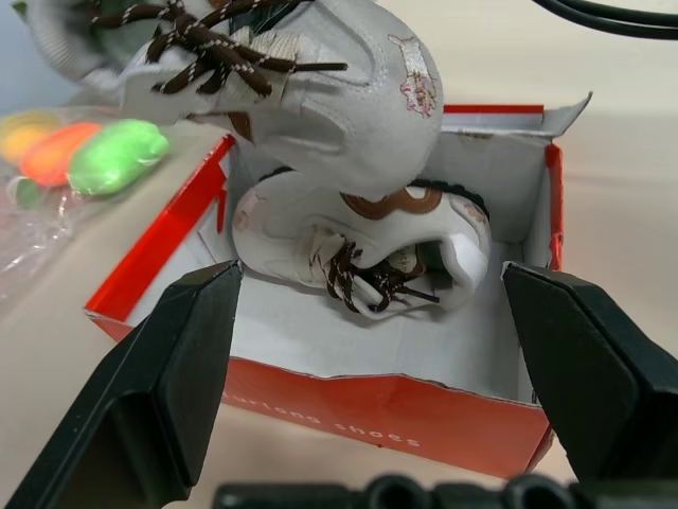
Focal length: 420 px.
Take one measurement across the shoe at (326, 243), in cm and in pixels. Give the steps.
Real span ≈ 15.3 cm
Endpoints: (232, 236), (487, 257)
Span in pixels = sqrt((487 - 232)^2 + (257 - 236)^2) = 256 px
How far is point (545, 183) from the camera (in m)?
0.219
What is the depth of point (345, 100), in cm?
14.0
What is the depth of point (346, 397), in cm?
15.9
